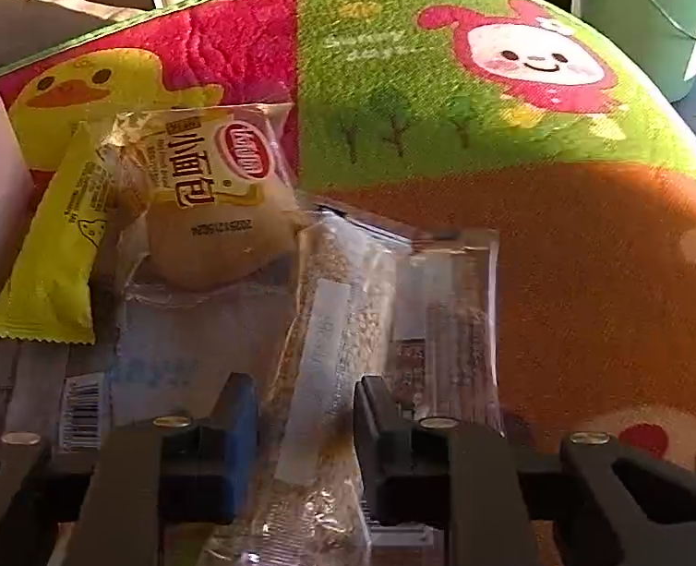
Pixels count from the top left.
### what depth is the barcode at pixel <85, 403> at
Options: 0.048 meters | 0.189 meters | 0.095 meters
0.189 meters

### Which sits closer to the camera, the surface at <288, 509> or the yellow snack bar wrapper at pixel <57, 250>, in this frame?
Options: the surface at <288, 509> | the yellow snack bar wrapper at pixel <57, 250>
the surface at <288, 509>

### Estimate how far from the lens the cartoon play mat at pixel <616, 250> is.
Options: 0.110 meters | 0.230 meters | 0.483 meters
0.230 meters

